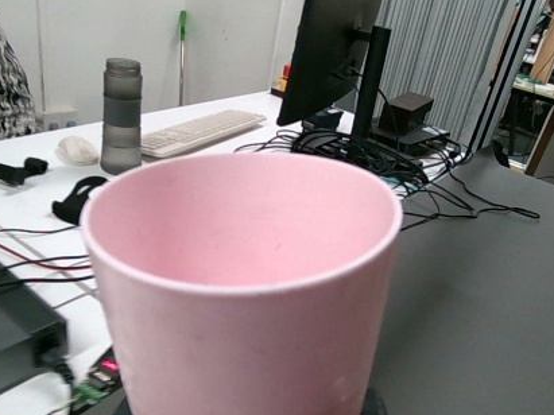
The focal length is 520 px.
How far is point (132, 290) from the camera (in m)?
0.094
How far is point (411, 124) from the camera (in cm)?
142.1
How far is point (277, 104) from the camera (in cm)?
163.4
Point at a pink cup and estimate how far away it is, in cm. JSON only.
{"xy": [243, 264], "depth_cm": 15.9}
